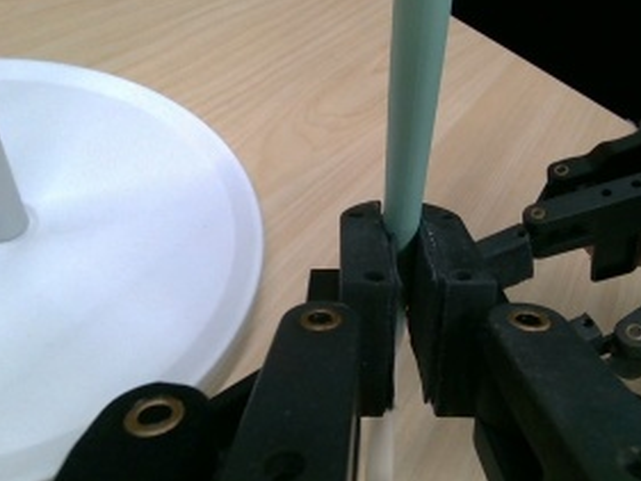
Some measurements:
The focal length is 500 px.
Is the separation between pixel (272, 83) and the camera under 15 centimeters? Answer yes or no.

No.

How far off is pixel (167, 256) from whoever took this picture? Reply in plain English.

21.5 centimeters from the camera.

At what distance from the camera does pixel (23, 204) appear? Reply in plain English.

Roughly 21.4 centimeters from the viewpoint.

Estimate how far from the lens pixel (569, 197) is. Reply in plain English.

Close to 16.6 centimeters.

Find which of pixel (377, 147) and pixel (5, 345) lies farther from the camera. Reply in plain English.

My answer is pixel (377, 147).

Report the depth value at pixel (242, 261). Reply in plain English.

22.0 centimeters, roughly.

